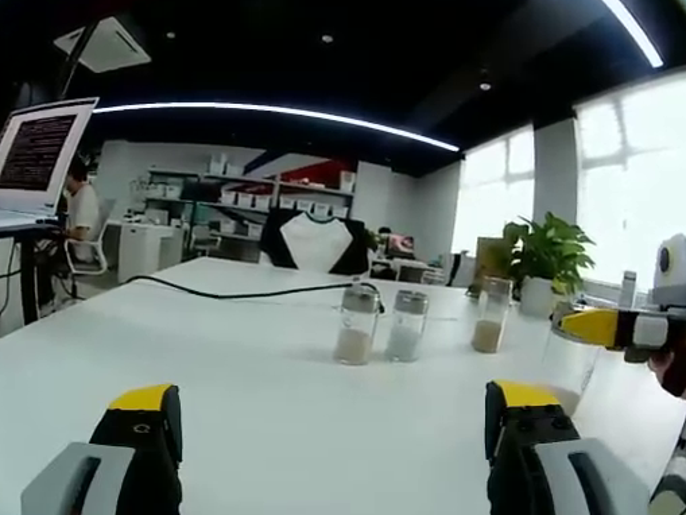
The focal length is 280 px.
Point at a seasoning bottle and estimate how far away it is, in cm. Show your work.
Location: (360, 302)
Edges: (341, 322), (375, 328)
Span in pixels = √((375 − 341)² + (328 − 322)²) = 35 px
Physical span ≈ 4.2 cm
Distance from the camera = focal length × physical span / span in pixels = 280 × 4.2 / 35 = 33.6 cm
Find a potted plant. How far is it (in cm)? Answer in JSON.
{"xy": [549, 251], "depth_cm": 76.0}
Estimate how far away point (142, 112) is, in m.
3.643
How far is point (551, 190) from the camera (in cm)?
218.8
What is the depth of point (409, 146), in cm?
465.0
